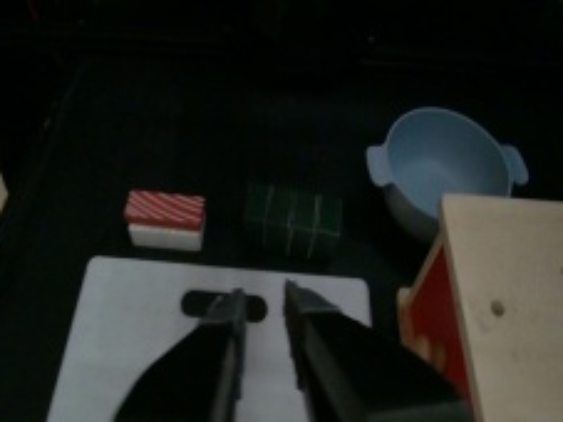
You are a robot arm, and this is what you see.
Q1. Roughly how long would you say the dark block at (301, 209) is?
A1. approx. 9 centimeters

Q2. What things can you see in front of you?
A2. Two-handled bowl, striped block, green block, white board, wooden box

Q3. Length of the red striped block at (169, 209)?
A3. approx. 8 centimeters

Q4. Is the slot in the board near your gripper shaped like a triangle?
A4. No, it's a rounded oblong.

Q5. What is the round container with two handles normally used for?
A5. It is normally used for holding or cooking food.

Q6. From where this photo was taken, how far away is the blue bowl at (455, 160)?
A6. approx. 40 centimeters

